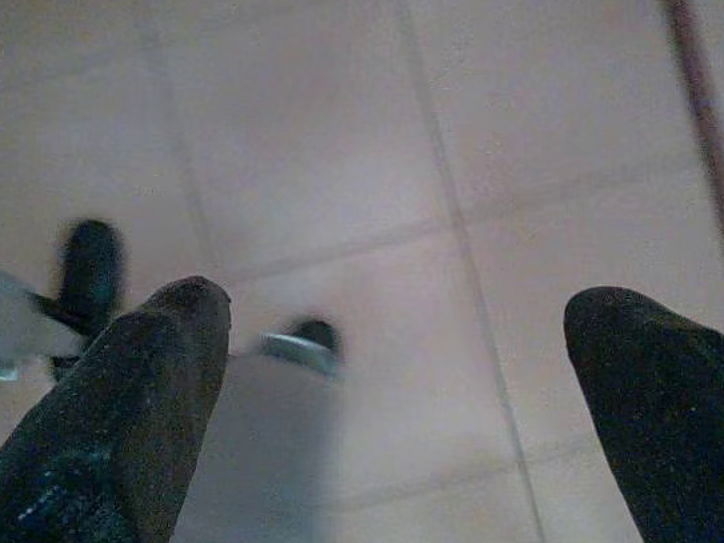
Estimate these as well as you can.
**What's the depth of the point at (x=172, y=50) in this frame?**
Around 24.5 in.

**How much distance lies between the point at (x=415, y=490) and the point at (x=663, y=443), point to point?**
Around 24.3 in.

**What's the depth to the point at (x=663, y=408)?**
Around 2.8 in.

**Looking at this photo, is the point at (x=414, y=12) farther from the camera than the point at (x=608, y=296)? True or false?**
True.

